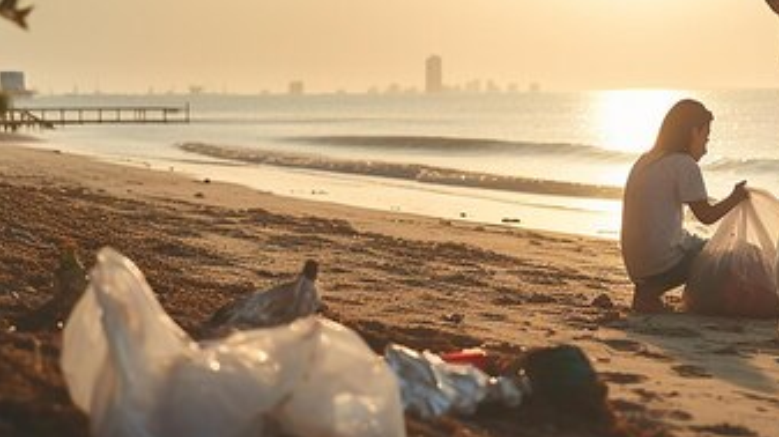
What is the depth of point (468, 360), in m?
4.885
